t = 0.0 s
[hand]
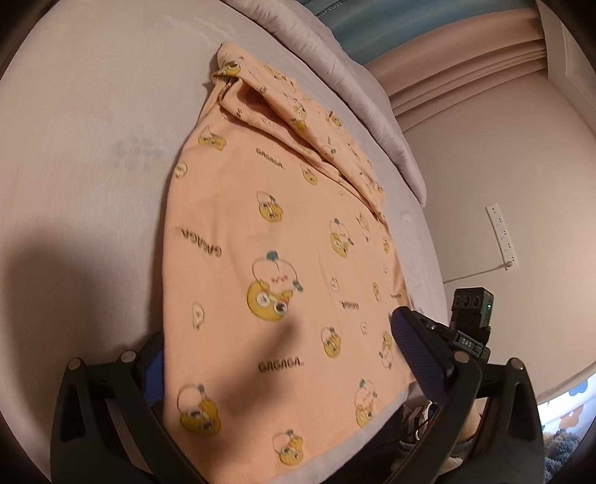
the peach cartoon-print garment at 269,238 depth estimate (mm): 153
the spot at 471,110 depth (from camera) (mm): 1048
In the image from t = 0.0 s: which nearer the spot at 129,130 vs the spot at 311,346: spot at 129,130
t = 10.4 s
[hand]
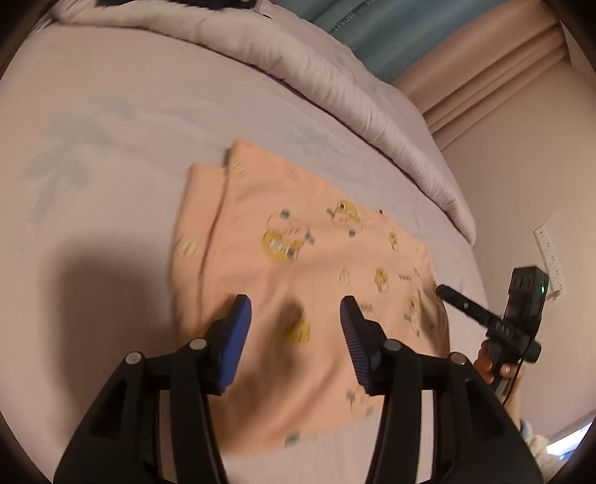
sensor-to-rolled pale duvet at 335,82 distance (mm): 319
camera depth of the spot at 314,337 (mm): 149
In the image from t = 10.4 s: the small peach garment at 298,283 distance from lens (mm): 162
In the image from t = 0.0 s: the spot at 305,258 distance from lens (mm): 174
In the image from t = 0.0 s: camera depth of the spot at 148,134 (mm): 106
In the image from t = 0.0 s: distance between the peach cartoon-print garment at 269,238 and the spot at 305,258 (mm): 36
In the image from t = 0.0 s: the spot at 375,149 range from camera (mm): 596
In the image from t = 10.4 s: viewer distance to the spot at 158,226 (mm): 119
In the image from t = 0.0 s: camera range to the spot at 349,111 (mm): 556
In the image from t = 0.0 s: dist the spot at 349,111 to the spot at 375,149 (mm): 135
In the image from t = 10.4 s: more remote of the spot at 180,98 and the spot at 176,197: spot at 180,98
